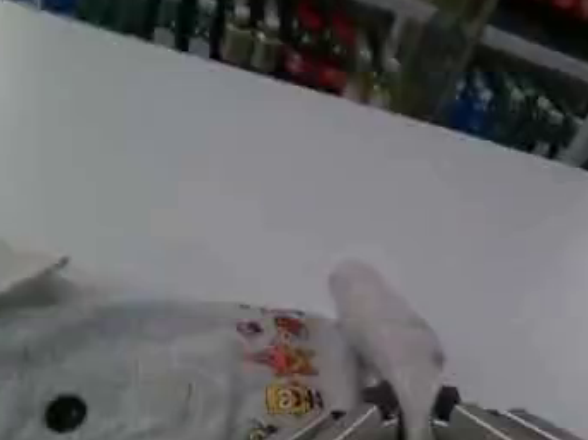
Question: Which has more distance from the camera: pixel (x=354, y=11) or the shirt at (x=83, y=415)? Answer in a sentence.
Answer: It's pixel (x=354, y=11).

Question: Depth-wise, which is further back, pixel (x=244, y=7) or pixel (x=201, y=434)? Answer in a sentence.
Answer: Pixel (x=244, y=7), it's more distant.

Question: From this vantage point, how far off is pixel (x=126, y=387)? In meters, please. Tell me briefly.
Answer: Approximately 0.271 m.

